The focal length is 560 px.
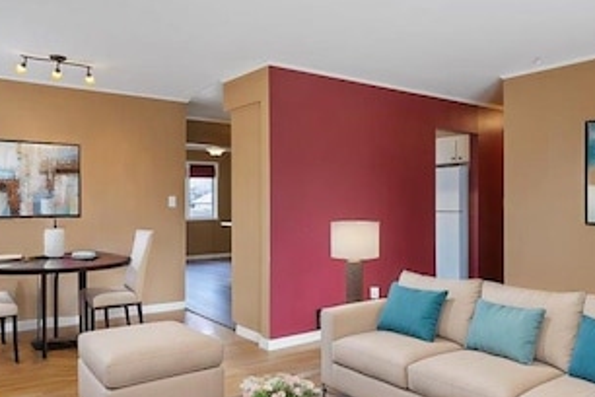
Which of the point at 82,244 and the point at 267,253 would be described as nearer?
the point at 267,253

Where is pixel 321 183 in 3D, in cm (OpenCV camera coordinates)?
(24, -14, 522)

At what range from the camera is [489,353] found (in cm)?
302

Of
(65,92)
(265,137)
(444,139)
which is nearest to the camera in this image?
(265,137)

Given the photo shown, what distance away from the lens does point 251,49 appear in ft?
14.7

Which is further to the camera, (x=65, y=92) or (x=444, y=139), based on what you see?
(x=444, y=139)

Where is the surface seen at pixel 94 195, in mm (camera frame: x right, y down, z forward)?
(-2171, -30, 6024)

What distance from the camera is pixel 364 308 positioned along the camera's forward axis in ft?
12.1

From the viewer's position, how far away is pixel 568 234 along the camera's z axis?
474 centimetres

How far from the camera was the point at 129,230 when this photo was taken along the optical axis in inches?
246

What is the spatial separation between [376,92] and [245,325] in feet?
8.69

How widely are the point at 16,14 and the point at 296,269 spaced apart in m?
2.93

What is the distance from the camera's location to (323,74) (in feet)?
17.1

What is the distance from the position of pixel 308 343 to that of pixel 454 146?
3.26 meters

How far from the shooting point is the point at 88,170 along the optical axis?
5.98 meters

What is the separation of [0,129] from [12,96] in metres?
0.35

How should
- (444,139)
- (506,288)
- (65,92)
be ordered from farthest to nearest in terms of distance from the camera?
(444,139), (65,92), (506,288)

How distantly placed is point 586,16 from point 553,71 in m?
1.29

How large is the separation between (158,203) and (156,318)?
1.30 meters

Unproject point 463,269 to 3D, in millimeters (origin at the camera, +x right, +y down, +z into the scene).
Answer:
(2012, 857, 6629)

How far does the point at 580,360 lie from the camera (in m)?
2.65

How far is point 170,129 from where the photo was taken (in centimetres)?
649

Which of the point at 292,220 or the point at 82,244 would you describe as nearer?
the point at 292,220
